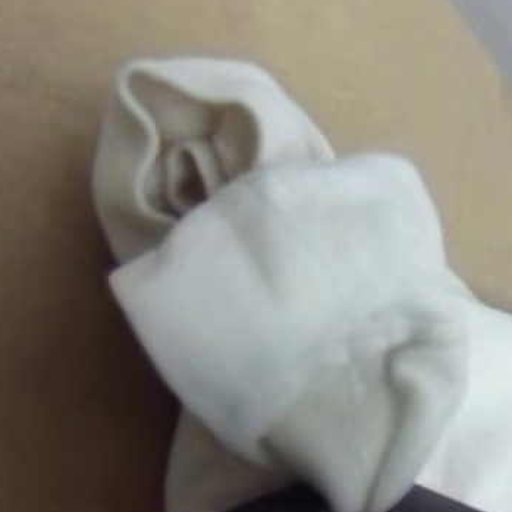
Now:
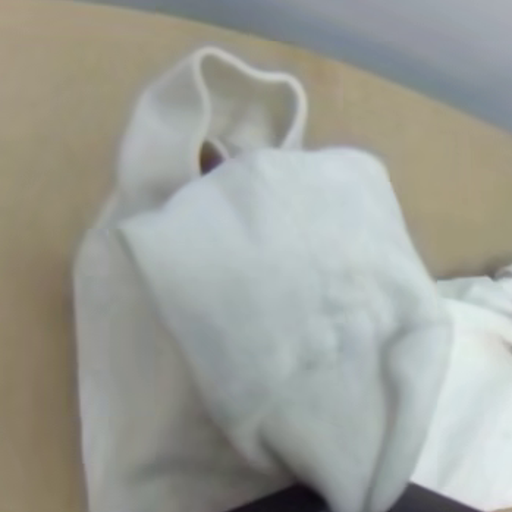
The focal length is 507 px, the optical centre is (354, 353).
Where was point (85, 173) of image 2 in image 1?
[392, 132]
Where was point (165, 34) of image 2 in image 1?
[445, 23]
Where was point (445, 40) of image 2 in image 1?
out of view
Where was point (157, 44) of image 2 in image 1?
[441, 30]
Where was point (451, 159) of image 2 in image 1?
out of view
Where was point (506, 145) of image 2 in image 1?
out of view
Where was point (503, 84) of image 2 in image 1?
out of view
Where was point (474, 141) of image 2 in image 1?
out of view
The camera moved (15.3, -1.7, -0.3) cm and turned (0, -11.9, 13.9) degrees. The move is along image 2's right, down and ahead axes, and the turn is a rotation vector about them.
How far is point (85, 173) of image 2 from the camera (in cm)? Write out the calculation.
In image 1: (392, 132)
Lens distortion: too large to triangulate
Estimated depth ≈ 19.3 cm
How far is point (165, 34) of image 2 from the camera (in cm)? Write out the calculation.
In image 1: (445, 23)
Lens distortion: too large to triangulate
Estimated depth ≈ 22.0 cm
